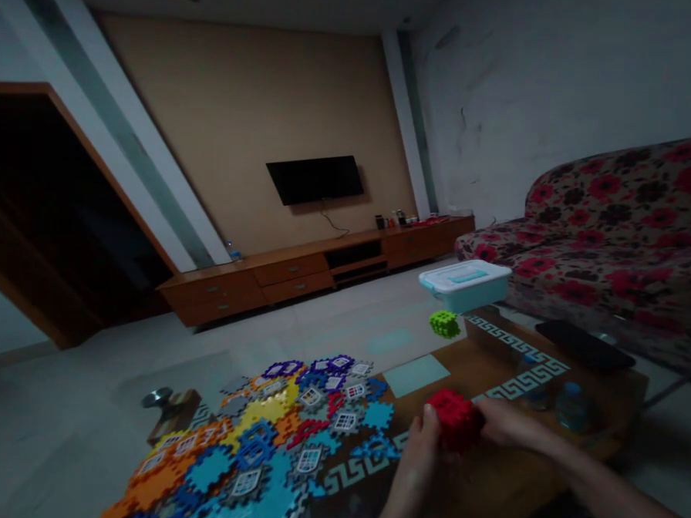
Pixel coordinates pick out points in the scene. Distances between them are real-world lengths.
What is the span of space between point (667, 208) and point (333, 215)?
220.4 cm

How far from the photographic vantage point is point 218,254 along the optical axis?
2.254 m

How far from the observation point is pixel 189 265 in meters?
2.256

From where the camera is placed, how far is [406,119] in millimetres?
2155

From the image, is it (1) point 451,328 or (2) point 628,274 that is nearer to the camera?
(1) point 451,328

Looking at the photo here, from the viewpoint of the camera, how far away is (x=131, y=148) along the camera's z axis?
171.1cm

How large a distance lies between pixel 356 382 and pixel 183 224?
2.066m

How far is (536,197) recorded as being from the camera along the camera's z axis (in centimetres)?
136.7

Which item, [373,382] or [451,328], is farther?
[451,328]

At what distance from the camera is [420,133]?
2.210m

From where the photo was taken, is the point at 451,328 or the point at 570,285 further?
the point at 570,285

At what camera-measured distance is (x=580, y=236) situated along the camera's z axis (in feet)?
3.775

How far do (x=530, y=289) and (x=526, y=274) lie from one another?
0.096 meters

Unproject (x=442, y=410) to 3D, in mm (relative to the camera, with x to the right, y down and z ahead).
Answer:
(135, 281, 324)

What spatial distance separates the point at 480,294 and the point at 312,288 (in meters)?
1.586

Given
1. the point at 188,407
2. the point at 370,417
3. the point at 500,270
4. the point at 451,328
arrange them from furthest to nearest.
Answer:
the point at 188,407 > the point at 500,270 > the point at 451,328 > the point at 370,417

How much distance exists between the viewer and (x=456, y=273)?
0.712 meters

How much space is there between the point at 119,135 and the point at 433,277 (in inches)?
82.49

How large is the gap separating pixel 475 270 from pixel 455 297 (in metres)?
0.152

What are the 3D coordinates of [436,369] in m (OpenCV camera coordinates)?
(0.192, 0.308, 0.488)

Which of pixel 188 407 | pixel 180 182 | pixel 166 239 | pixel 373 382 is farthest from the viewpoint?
pixel 166 239

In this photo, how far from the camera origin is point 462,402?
322mm

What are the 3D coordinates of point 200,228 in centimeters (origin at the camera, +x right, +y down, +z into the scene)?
(-106.4, -31.0, 206.9)
